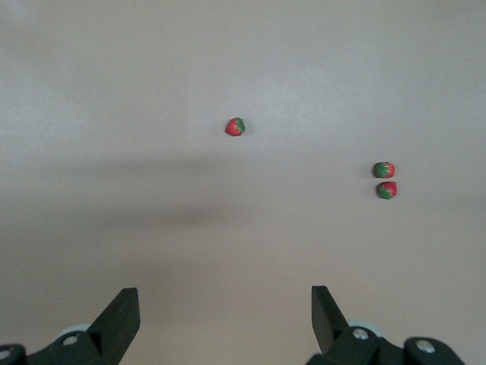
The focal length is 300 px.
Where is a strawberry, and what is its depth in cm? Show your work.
Location: (387, 189)
Edge pixels: (377, 190), (396, 190)
Apparent size = 396 - 377 = 19 px
True size ~ 3.4 cm
Distance from the camera = focal length * true size / apparent size = 300 * 3.4 / 19 = 53.7 cm
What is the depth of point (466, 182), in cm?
56.3
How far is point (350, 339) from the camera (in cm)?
10.2
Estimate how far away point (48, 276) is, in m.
0.590
